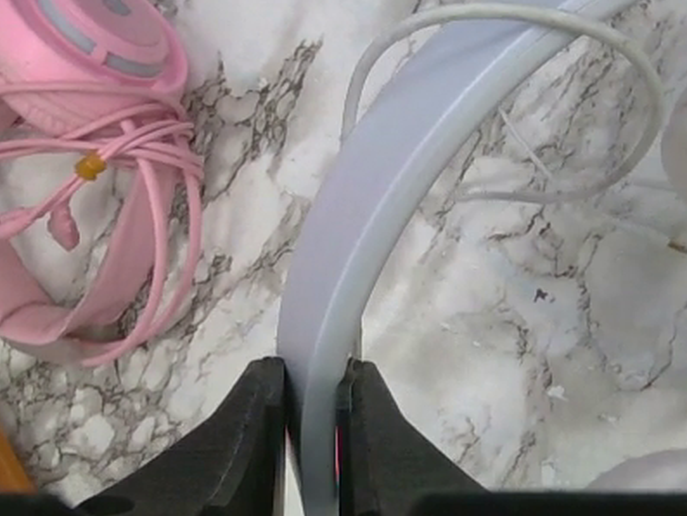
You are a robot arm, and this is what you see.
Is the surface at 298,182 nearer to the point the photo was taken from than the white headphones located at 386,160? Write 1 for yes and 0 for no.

0

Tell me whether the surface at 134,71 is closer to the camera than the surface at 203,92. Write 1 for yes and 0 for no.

1

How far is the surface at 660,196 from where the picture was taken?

305 millimetres.

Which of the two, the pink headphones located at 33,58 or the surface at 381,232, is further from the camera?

The pink headphones located at 33,58.

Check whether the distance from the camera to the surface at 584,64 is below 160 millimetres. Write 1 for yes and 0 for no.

0

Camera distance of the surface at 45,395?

410 millimetres.

